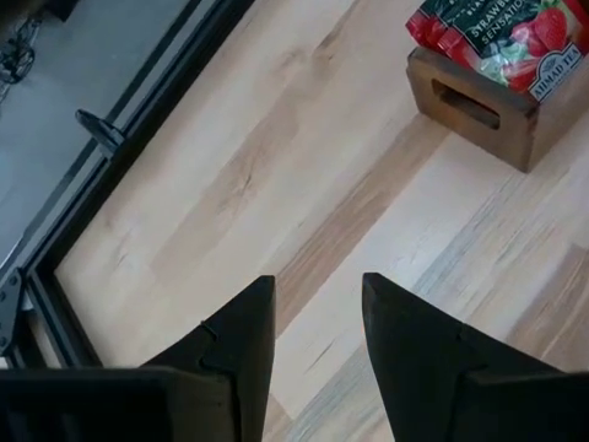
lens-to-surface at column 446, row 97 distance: 22.2 centimeters
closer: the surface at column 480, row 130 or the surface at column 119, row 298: The surface at column 480, row 130
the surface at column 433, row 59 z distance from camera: 20.0 centimeters
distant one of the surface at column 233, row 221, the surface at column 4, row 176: The surface at column 4, row 176
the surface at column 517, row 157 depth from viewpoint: 21.6 centimeters
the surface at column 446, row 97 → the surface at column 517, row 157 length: 5.0 centimeters
